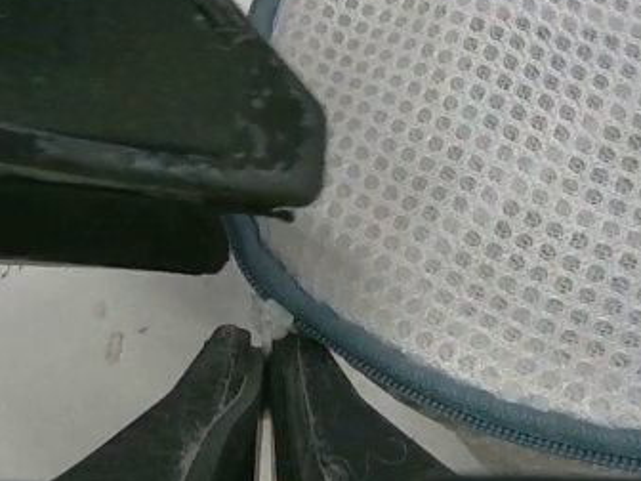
Of the surface at x=145, y=439 and the surface at x=174, y=222, nearest the camera position is the surface at x=145, y=439.
The Euclidean distance from the surface at x=605, y=384 to the surface at x=279, y=411 measures five centimetres.
Seen from the camera, the surface at x=580, y=0 lies at a depth of fifteen centimetres.
The surface at x=546, y=16 lies at roughly fifteen centimetres from the camera.
Of the surface at x=170, y=334 and the surface at x=605, y=384, the shallower in depth is the surface at x=605, y=384.
